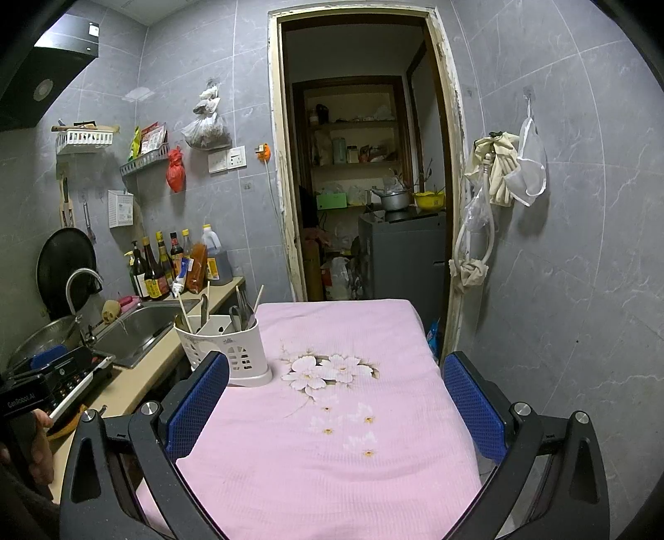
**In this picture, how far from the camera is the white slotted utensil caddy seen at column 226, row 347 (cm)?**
42.1 centimeters from the camera.

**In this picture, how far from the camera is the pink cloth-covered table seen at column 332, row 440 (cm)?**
32.7 centimeters from the camera.

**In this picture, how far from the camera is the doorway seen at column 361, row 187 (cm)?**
220.4 centimeters from the camera.

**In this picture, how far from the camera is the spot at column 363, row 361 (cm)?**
51.4 centimeters from the camera.

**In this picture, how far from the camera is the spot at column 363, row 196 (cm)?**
214.8 centimeters from the camera.

